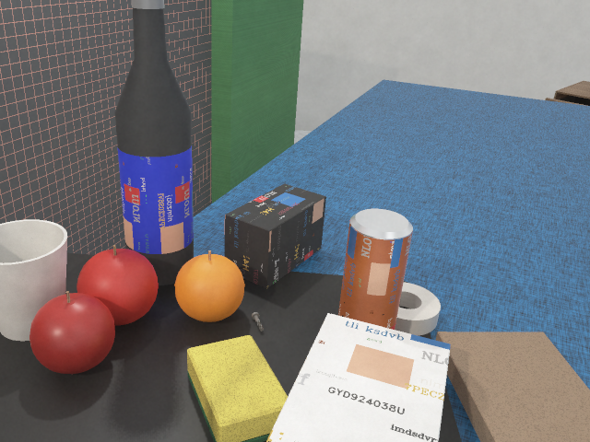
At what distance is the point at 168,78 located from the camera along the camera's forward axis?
0.522m

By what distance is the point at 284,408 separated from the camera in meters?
0.368

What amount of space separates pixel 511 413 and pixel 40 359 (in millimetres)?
380

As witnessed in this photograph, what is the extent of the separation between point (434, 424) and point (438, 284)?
0.295m

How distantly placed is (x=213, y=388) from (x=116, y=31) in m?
0.791

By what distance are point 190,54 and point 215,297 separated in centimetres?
87.2

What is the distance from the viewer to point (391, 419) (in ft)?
1.207

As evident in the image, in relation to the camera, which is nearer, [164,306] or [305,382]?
[305,382]

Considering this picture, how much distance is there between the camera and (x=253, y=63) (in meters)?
1.422

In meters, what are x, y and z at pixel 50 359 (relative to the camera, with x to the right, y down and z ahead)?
(-0.199, 0.113, 0.435)

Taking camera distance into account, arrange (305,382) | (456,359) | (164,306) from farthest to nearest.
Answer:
(164,306) > (456,359) > (305,382)

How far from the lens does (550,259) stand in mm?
719

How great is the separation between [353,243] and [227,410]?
0.170 m

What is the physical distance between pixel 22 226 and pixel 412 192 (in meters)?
0.584

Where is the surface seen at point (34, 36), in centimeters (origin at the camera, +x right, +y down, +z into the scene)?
(-40.2, -28.5, 82.2)

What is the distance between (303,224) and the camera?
635mm

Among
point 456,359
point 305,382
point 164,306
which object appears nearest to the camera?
point 305,382

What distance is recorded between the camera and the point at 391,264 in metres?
0.464

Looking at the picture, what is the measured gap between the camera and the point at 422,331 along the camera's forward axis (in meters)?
0.552

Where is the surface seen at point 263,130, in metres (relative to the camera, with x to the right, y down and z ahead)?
(-0.092, -0.262, 1.578)

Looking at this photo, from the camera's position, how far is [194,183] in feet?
4.563

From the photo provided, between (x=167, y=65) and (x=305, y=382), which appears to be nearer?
(x=305, y=382)
